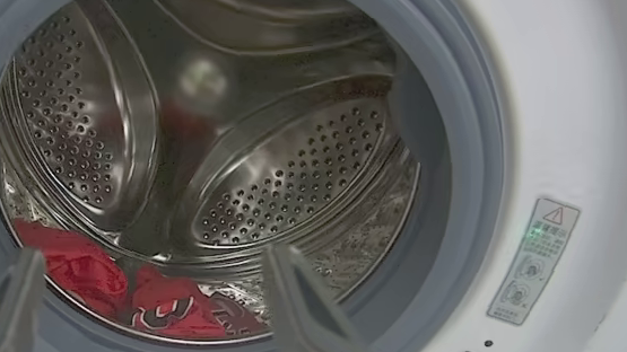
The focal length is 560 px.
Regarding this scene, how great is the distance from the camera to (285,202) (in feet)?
2.568

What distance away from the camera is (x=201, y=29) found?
659 millimetres

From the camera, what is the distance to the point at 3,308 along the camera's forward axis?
83mm

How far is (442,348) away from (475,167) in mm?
128

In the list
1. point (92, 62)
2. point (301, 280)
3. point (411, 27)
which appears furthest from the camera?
point (92, 62)

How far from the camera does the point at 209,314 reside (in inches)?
20.02

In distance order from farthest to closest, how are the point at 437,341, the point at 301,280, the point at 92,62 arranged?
the point at 92,62
the point at 437,341
the point at 301,280

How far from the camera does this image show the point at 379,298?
0.420 meters

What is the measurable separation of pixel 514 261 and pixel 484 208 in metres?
0.044

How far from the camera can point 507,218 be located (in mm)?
365

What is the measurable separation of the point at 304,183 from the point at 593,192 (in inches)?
17.54

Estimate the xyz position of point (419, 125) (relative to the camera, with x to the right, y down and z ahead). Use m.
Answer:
(0.063, -0.031, 0.384)

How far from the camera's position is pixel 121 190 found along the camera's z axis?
28.60 inches

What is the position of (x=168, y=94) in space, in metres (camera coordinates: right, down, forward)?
(-0.177, -0.103, 0.683)

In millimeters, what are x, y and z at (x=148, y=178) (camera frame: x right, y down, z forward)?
(-219, 2, 729)

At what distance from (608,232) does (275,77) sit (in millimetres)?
427

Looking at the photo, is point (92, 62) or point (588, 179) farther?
point (92, 62)

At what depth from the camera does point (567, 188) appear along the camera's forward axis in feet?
1.182

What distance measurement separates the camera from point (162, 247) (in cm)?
77.5

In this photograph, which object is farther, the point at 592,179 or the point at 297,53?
the point at 297,53

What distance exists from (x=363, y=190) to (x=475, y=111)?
0.462 m

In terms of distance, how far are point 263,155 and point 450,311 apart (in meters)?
0.412

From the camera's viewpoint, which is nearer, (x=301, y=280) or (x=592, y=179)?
(x=301, y=280)
